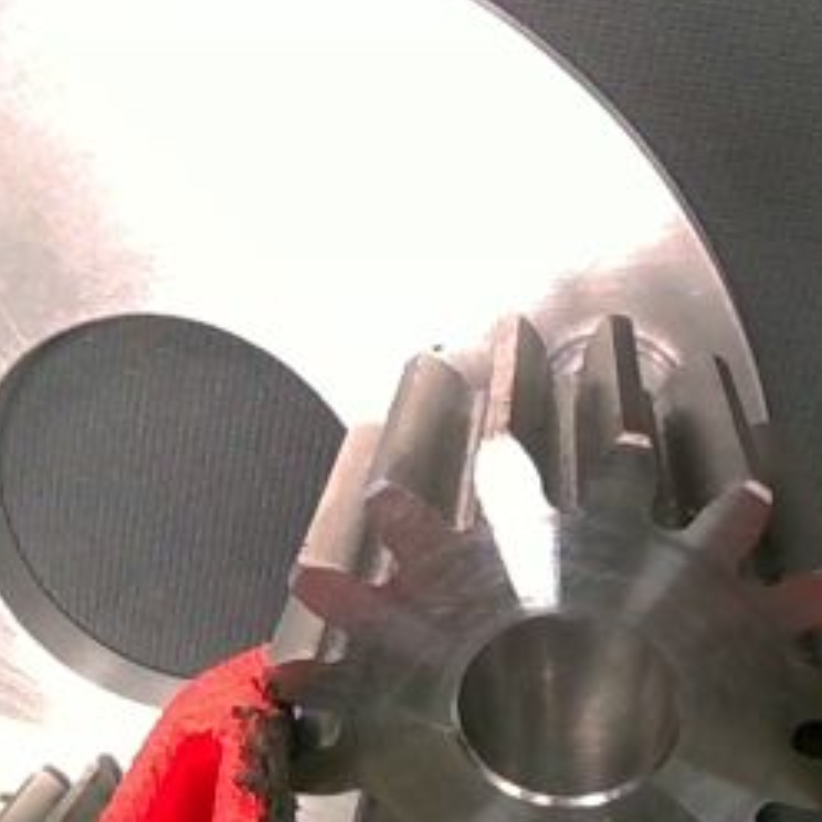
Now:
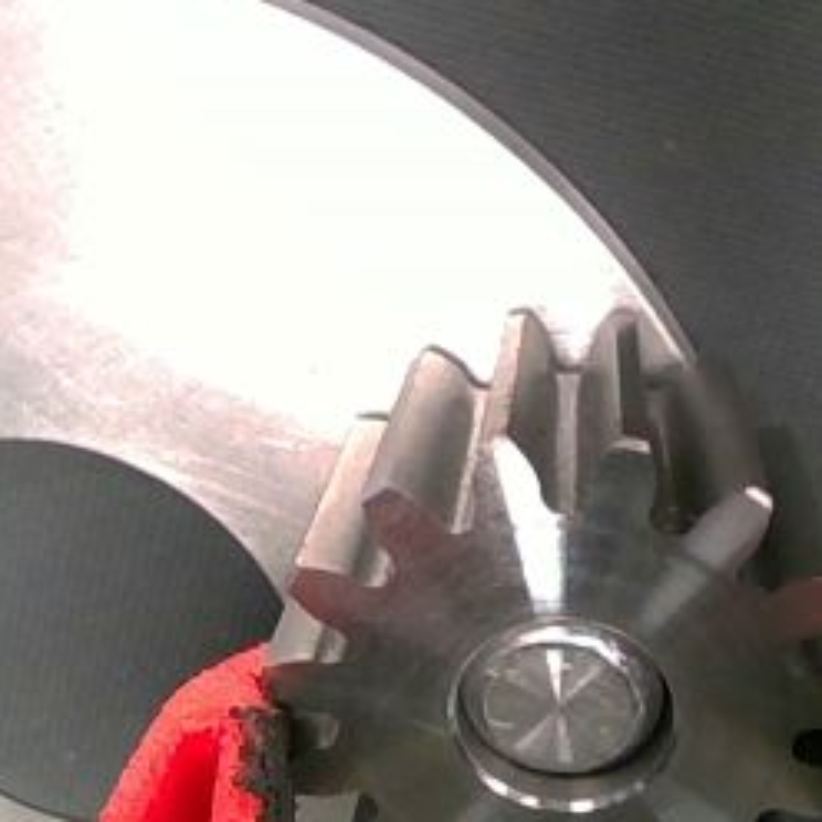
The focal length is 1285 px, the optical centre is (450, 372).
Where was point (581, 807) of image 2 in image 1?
moved
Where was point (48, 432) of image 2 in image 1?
[177, 310]
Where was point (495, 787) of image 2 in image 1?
moved
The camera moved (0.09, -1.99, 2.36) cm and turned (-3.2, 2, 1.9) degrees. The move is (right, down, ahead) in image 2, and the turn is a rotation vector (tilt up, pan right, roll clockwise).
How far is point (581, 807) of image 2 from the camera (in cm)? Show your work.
In image 1: it moved, so can't triangulate
Estimated depth ≈ 8.8 cm
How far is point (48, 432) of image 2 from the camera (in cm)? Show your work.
In image 1: (177, 310)
Lens distortion: small
Without the rotation = (177, 310) rotated by (3.2, -2, -1.9) degrees = (125, 247)
Disparity in y = 247 − 432 = -185 px
Pixels from centre = 247 − 372 = -125 px
Depth = (focal length × move down − pixels from centre × move ahead) ÷ disparity = (1285 × (-1.99) − (-125) × 2.36) ÷ (-185) = (-2557.15 − (-295)) ÷ (-185) = -2262.15 ÷ (-185) = 12.2 cm
